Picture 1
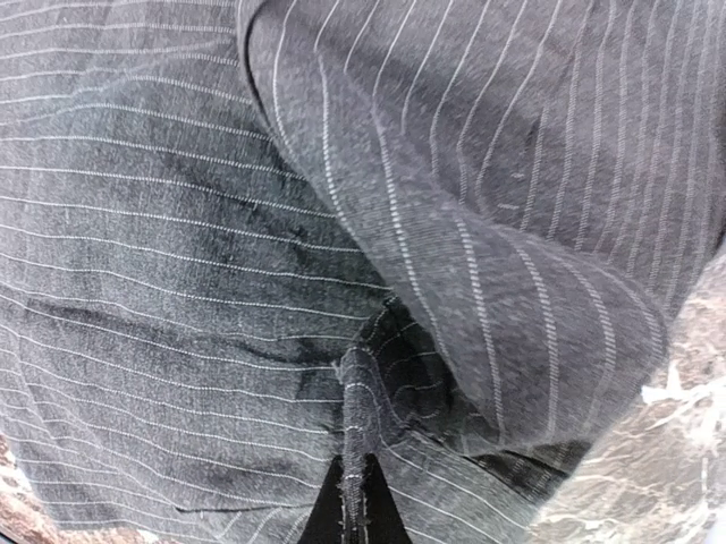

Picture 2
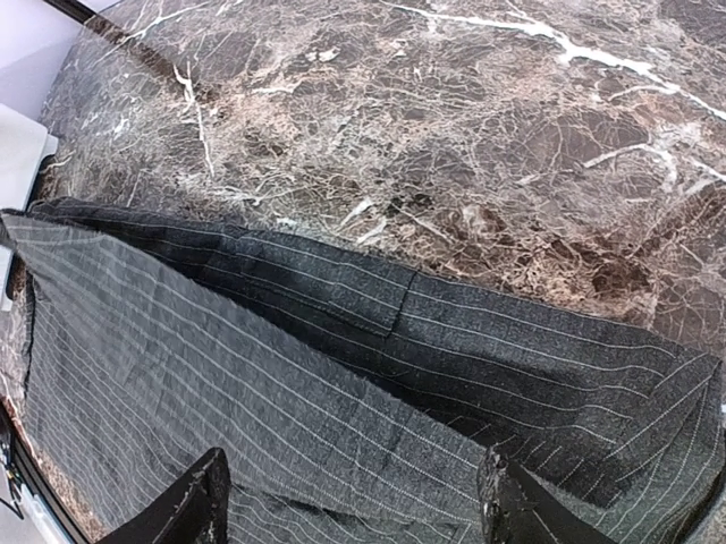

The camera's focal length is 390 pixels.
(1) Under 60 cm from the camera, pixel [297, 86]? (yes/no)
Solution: yes
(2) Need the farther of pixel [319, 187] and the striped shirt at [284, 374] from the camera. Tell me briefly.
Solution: Pixel [319, 187] lies farther out.
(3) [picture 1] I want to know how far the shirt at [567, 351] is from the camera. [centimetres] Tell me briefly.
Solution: 10.4 cm.
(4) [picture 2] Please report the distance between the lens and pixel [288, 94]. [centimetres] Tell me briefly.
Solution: Close to 26.4 cm.
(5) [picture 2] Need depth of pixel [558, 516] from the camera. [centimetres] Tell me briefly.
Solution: Roughly 5.8 cm.
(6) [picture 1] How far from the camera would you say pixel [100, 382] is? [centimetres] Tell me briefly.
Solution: Depth: 11.7 cm.
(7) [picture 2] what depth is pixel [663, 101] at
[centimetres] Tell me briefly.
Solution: 16.0 cm from the camera.
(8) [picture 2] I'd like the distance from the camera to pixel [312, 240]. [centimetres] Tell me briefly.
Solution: About 22.7 cm.
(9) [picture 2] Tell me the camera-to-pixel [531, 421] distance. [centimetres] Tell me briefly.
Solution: About 16.5 cm.
